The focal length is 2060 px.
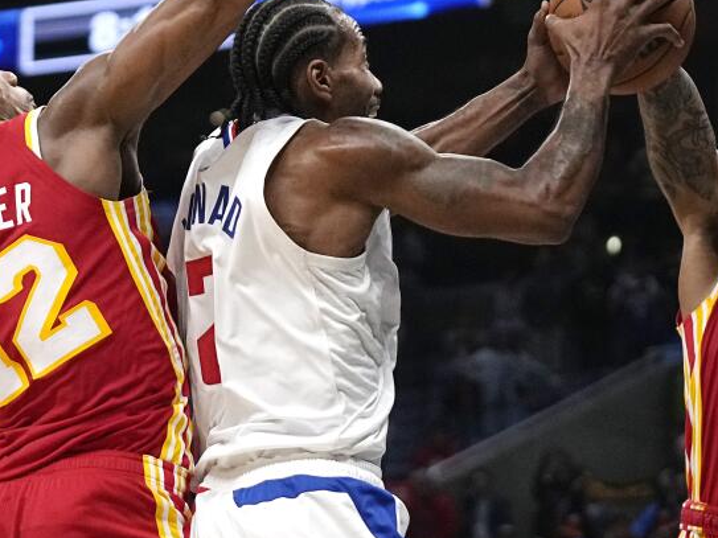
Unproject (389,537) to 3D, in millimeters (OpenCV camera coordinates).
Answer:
(54, 468, 3619)

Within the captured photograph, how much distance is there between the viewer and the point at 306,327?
3.68 metres

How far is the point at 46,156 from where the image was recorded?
379cm

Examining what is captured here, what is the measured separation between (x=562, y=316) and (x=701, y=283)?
12.4 m

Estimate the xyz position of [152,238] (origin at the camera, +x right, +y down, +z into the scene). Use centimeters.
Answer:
(-38, -6, 388)

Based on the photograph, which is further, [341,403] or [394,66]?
[394,66]

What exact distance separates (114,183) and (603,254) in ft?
47.2

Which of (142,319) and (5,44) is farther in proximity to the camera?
(5,44)

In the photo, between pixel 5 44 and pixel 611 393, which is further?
pixel 5 44

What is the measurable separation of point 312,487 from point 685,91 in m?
1.90

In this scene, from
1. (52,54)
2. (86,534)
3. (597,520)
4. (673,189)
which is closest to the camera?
(86,534)

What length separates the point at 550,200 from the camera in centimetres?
358

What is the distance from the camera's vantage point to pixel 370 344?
376 centimetres

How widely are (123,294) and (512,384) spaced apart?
13.2m

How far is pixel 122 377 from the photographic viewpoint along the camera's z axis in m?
3.73

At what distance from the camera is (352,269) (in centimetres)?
373

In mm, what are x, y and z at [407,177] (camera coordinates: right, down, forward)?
(86, -161, 3647)

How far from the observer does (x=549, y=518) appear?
13925mm

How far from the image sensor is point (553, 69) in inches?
167

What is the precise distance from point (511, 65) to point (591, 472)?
6685 millimetres

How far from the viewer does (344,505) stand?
358cm

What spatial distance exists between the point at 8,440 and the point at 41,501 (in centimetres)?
19

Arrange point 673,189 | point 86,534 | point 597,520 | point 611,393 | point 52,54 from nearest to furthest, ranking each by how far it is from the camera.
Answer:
1. point 86,534
2. point 673,189
3. point 597,520
4. point 611,393
5. point 52,54
